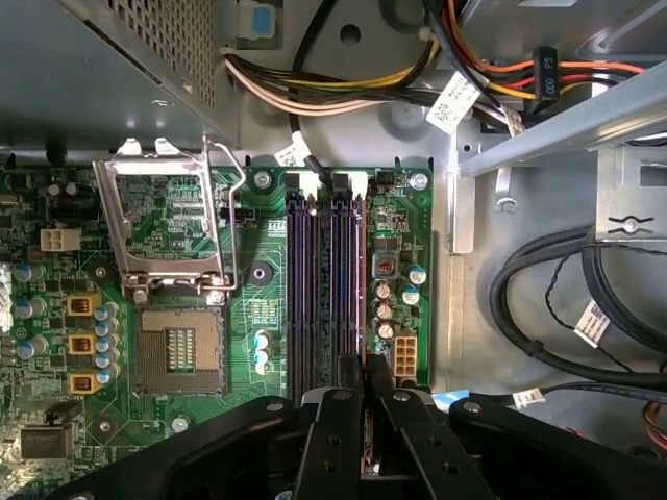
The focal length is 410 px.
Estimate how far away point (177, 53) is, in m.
0.121
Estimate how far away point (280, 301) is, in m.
0.194
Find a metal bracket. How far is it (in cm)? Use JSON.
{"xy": [142, 275], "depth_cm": 18.6}
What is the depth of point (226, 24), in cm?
17.6
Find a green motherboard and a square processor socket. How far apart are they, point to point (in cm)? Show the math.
Green motherboard: at (105, 374), depth ≈ 18.9 cm
Square processor socket: at (179, 344), depth ≈ 19.3 cm
Offset across the image ≈ 3.6 cm
Depth offset = 19.3 − 18.9 = 0.4 cm
Straight-line distance = √(offset across the image² + depth offset²) = √(3.6² + 0.4²) = 3.6 cm
